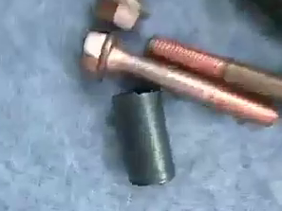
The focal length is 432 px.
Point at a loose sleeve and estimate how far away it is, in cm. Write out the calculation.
Location: (143, 135)
Edges: (134, 89), (151, 185)
Apparent size = sqrt((151 - 134)**2 + (185 - 89)**2) = 97 px
True size ~ 3.9 cm
Depth = focal length * true size / apparent size = 432 * 3.9 / 97 = 17.4 cm
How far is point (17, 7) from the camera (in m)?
0.165
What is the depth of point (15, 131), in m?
0.175
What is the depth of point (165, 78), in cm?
16.4
